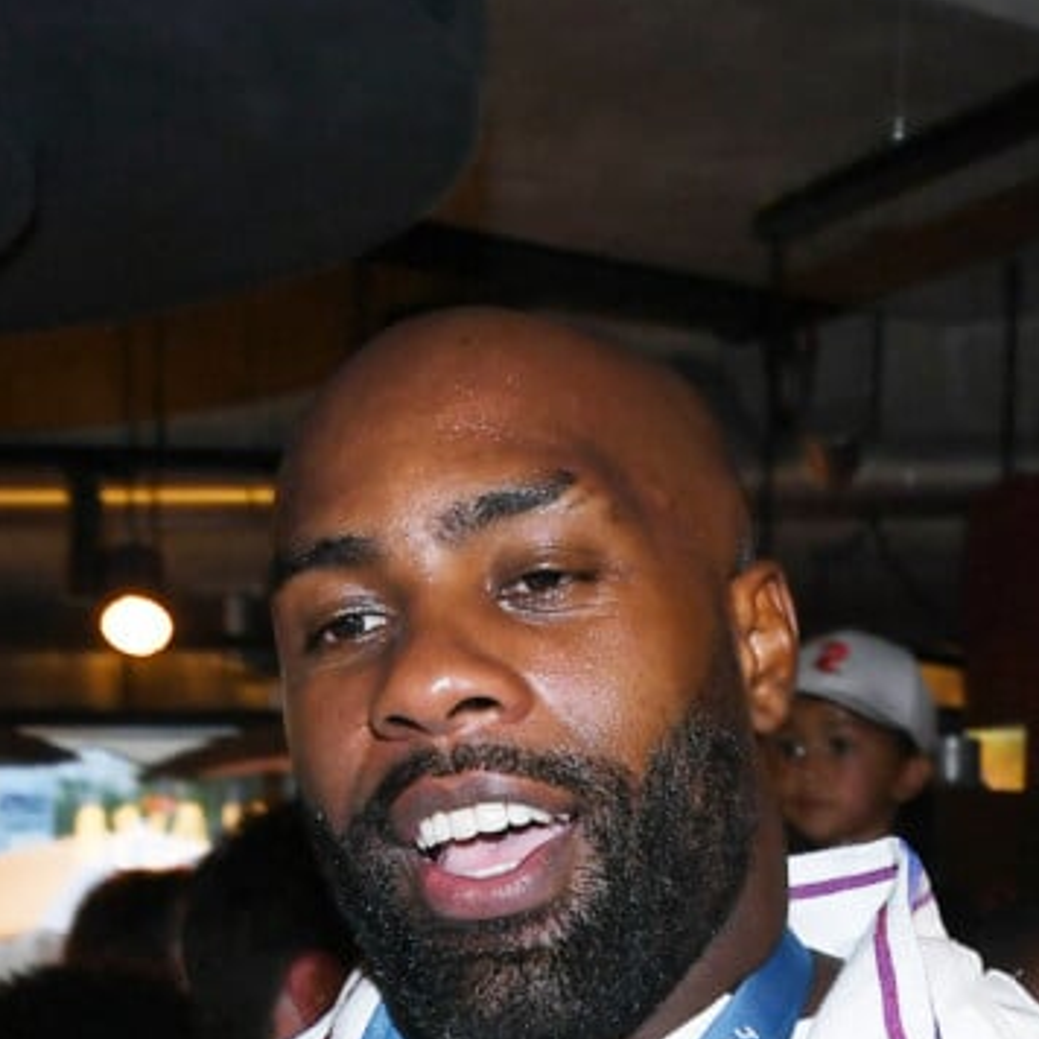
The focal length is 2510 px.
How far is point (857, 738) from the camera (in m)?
3.887
